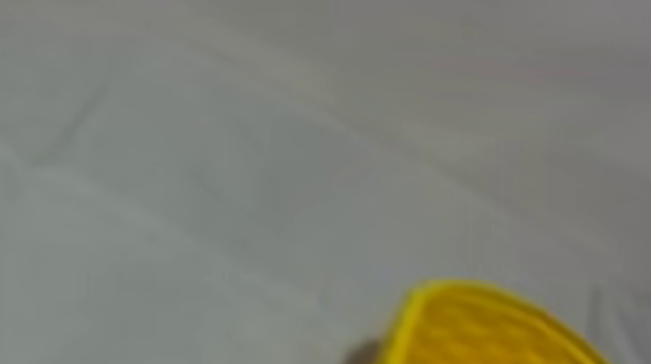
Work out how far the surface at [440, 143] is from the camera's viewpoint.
65cm
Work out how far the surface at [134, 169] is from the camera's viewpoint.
54cm
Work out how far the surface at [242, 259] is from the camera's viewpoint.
52cm
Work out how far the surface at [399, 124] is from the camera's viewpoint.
66cm
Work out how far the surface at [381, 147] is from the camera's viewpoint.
65cm
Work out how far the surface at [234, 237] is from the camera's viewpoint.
53cm
